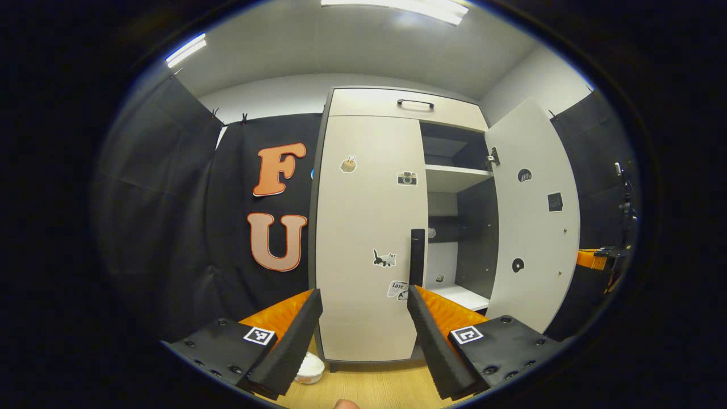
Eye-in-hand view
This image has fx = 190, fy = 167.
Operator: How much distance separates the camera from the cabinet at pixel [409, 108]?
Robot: 46.4 cm.
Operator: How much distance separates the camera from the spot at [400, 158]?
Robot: 43.1 cm.
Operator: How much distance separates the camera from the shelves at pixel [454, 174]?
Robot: 48.0 cm.
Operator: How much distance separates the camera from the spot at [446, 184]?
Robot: 59.2 cm.
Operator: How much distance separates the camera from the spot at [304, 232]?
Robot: 84.4 cm.
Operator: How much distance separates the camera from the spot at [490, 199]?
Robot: 47.6 cm.
